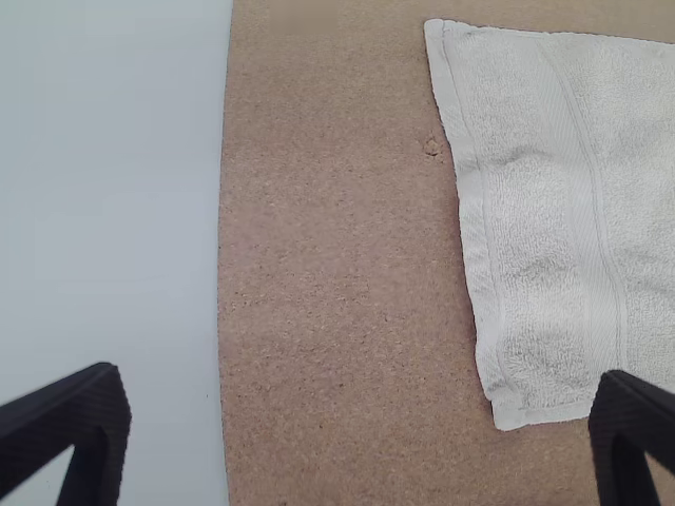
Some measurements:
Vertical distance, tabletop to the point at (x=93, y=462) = 19.0 centimeters
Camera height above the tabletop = 28.1 centimeters
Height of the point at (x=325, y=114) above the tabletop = 0.0 centimeters
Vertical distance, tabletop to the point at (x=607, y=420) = 18.8 centimeters
